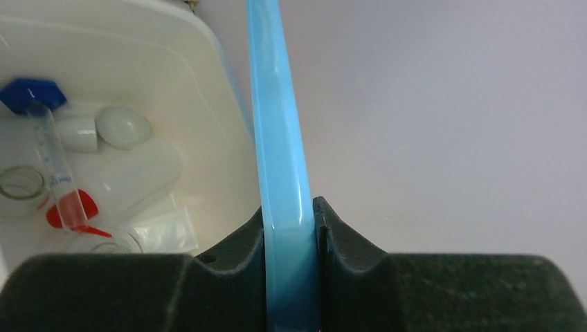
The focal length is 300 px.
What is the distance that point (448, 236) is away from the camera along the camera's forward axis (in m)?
0.50

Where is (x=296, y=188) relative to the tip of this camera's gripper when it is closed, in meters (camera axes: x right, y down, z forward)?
(0.001, -0.009, -0.036)

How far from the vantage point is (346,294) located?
50 millimetres

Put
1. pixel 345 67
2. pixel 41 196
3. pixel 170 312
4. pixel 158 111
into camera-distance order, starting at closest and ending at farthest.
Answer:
pixel 170 312 < pixel 41 196 < pixel 158 111 < pixel 345 67

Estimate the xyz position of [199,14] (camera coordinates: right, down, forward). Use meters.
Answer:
(-0.220, -0.344, 0.656)

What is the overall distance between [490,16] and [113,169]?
0.52 m

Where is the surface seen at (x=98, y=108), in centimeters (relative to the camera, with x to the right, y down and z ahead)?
(-25.3, -7.7, 37.3)

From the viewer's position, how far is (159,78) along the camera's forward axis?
0.37 m

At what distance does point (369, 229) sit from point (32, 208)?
0.50 m

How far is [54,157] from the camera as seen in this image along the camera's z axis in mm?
322

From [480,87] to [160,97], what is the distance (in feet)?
1.45

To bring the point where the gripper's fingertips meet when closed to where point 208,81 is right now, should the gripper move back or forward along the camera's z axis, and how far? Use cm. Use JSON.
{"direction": "forward", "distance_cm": 20.5}

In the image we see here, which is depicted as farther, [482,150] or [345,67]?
[345,67]

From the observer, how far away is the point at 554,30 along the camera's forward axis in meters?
0.36

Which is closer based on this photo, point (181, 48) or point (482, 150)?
point (181, 48)

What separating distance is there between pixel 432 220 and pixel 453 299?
526 millimetres

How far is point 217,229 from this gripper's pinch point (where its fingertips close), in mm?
271

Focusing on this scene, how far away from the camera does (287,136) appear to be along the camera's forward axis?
12.3cm

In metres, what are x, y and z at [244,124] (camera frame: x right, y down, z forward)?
(-0.062, -0.052, 0.340)

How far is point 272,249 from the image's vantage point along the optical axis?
83 mm

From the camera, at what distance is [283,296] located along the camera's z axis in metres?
0.09

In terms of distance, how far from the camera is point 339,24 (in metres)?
0.51

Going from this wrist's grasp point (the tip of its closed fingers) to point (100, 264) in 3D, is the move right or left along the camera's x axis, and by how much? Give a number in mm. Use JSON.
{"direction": "left", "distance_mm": 21}

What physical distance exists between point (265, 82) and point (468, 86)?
400 mm

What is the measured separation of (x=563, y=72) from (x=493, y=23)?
0.11m

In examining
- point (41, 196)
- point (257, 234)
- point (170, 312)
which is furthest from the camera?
point (41, 196)

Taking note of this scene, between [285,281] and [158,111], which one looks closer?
[285,281]
